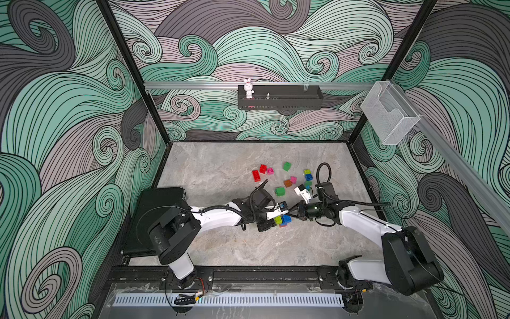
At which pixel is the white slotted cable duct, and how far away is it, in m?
(162, 299), 0.710 m
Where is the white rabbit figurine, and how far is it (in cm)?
(248, 85), 90.6 cm
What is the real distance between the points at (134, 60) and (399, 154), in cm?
128.5
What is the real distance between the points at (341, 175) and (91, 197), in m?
1.14
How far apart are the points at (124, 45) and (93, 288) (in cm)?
94.8
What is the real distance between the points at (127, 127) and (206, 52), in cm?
49.5
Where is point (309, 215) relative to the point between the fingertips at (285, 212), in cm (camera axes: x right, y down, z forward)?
7.8, -1.1, -7.2
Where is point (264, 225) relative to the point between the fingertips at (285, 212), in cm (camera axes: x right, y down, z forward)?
-9.9, 3.0, -7.5
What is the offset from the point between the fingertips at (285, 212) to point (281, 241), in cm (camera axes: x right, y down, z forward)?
-1.7, 12.7, 0.9
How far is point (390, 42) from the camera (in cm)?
82.9
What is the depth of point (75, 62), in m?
0.62
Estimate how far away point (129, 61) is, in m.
0.86
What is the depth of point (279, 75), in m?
0.95
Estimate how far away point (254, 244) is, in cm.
83.6
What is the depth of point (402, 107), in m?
0.82
